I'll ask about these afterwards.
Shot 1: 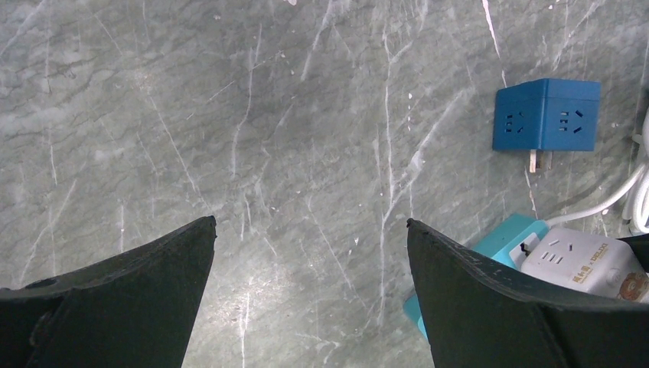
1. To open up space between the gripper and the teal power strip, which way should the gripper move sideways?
Left.
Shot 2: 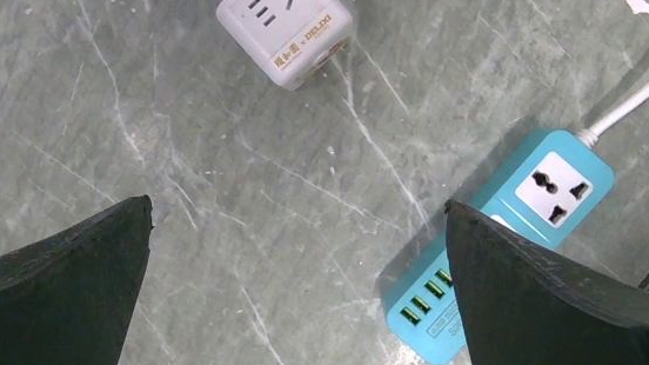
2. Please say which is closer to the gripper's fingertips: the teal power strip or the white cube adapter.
The white cube adapter.
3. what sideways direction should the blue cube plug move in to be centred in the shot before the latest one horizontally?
Left.
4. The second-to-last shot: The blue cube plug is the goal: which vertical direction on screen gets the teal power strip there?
Up.
